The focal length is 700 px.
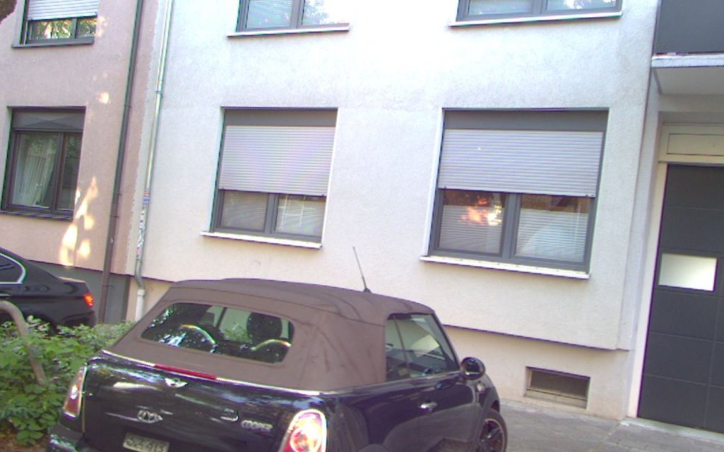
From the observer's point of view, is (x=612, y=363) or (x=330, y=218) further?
(x=330, y=218)

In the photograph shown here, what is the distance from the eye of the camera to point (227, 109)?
1108 cm

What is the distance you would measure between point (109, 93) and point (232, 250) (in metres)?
3.82

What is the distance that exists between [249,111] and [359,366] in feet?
26.5

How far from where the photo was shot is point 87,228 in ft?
39.8

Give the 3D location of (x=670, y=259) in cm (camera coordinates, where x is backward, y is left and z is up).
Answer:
(-838, -377, -40)

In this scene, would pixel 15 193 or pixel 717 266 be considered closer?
pixel 717 266

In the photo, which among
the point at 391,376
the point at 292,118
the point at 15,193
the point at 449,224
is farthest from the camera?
the point at 15,193

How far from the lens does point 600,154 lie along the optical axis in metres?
8.32

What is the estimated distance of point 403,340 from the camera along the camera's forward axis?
3947 mm

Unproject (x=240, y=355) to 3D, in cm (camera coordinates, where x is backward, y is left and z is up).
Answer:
(-332, 58, -60)

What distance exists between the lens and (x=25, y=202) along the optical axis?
13.8 m

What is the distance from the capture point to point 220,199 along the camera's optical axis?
11053 millimetres

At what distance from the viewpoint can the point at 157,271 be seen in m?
11.3

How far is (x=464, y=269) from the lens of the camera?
883 centimetres

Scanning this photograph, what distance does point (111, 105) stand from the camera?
1217 cm

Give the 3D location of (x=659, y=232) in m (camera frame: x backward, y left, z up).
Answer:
(-8.39, -3.62, -0.08)

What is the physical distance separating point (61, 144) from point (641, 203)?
1221 centimetres

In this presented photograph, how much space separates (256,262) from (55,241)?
438 centimetres

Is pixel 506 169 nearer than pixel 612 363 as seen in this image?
No

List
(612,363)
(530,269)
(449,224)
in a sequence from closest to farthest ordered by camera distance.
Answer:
(612,363), (530,269), (449,224)

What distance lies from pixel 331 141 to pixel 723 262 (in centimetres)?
536

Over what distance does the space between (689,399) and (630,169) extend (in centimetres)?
274
